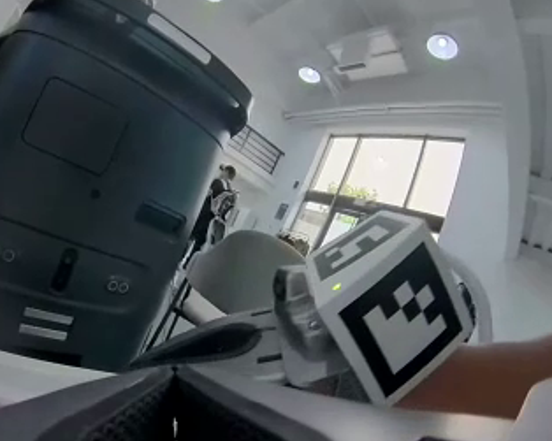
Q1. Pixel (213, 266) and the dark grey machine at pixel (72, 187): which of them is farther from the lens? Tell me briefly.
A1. Pixel (213, 266).

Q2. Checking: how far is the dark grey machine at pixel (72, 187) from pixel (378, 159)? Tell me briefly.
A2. Roughly 6.4 m in a straight line.

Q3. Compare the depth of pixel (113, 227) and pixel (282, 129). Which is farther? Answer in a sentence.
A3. That's pixel (282, 129).

